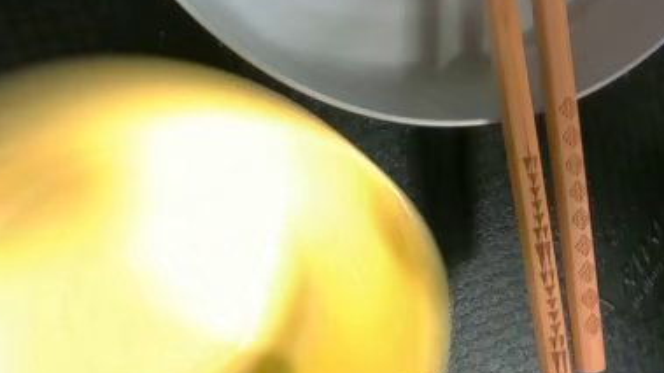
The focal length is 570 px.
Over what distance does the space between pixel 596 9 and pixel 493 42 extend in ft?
0.146

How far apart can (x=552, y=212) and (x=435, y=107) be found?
4.2cm

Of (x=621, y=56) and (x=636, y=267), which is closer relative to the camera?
(x=621, y=56)

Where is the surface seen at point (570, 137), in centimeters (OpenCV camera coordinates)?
(6.1, -1.2, 14.5)

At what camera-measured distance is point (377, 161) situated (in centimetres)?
16.7

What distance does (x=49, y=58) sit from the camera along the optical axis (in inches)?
5.77

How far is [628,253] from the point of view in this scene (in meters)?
0.189

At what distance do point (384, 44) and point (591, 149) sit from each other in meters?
0.076

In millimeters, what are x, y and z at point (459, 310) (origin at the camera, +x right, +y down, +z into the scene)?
(41, 40, 181)

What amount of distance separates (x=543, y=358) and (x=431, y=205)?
5.3cm

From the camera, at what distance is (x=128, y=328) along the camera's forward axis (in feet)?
0.459

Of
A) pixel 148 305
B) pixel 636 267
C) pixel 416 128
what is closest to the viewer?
pixel 148 305

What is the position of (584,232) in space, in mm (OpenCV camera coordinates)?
(66, 12, 147)

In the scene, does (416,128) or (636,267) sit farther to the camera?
(636,267)

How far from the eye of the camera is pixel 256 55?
142 mm

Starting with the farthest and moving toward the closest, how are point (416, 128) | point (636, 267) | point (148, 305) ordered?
point (636, 267), point (416, 128), point (148, 305)

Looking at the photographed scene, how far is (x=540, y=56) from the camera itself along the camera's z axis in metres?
0.147

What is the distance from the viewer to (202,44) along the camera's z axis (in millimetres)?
153

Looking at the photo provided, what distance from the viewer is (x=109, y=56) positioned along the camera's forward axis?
149 millimetres

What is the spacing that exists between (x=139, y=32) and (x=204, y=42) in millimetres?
17

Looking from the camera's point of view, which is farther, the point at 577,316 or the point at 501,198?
the point at 501,198

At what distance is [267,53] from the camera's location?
0.146 metres
